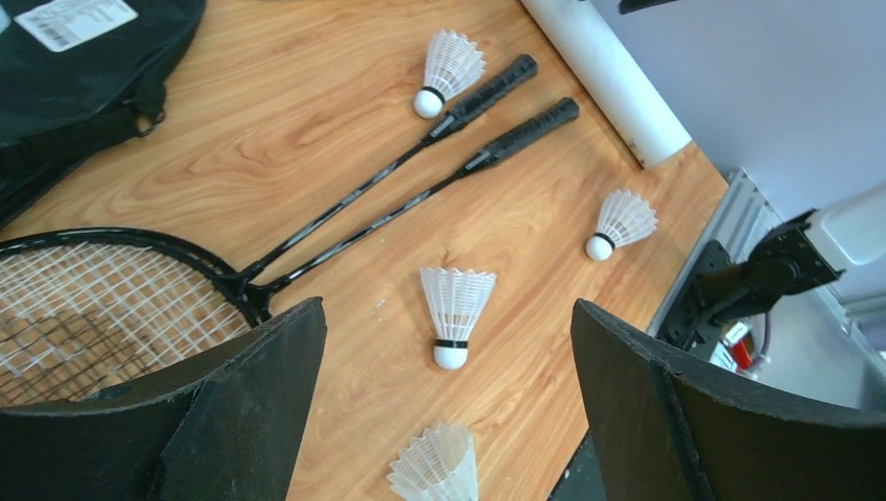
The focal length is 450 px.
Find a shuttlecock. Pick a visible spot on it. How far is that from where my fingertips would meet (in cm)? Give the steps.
Where the fingertips would meet: pixel (446, 308), depth ≈ 14.9 cm
Shuttlecock: pixel (457, 289), depth ≈ 33.8 cm
Forward = object depth - fingertip depth = 33.8 - 14.9 = 18.9 cm
Right of the fingertips ≈ 0.6 cm
Down from the fingertips ≈ 0.8 cm
Straight-line distance = sqrt(forward^2 + right^2 + down^2) = sqrt(18.9^2 + 0.6^2 + 0.8^2) = 18.9 cm
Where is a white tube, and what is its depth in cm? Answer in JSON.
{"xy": [580, 33], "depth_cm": 55.3}
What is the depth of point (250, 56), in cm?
37.6
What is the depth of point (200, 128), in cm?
33.5
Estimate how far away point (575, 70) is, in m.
0.580
